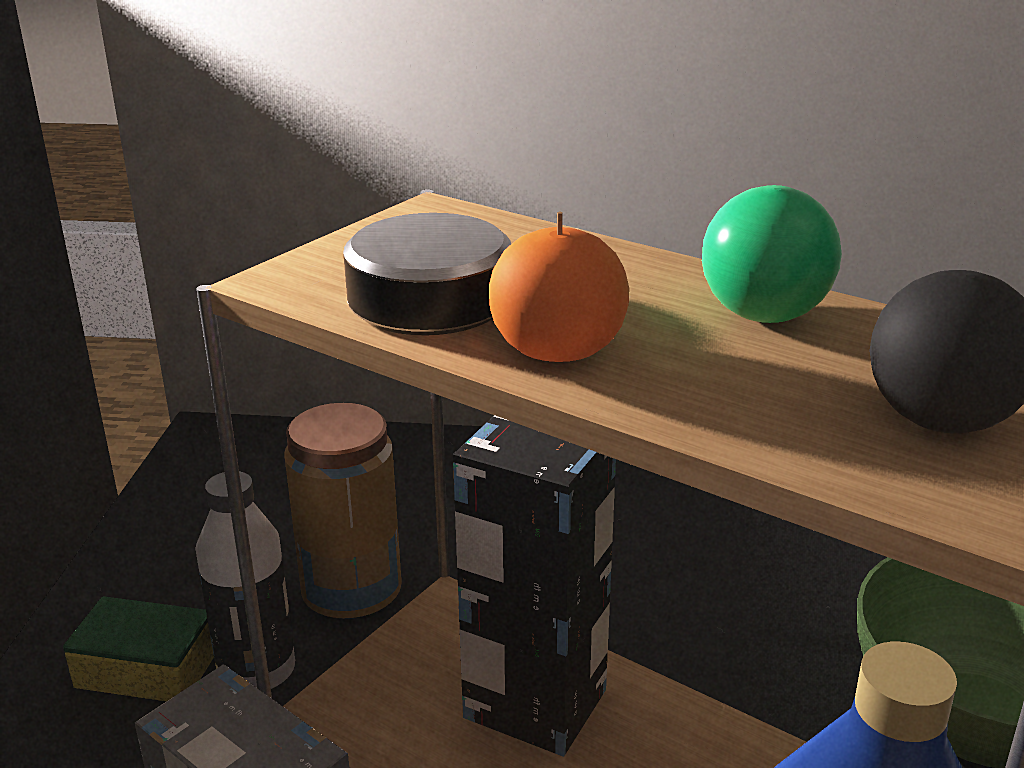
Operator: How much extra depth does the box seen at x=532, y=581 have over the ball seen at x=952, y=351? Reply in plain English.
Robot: 238 millimetres, approximately.
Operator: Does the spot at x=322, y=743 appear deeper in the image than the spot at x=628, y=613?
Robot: No
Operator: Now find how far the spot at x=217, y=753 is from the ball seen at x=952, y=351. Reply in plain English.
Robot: Best guess: 466 millimetres.
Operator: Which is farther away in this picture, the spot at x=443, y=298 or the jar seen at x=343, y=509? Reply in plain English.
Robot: My answer is the jar seen at x=343, y=509.
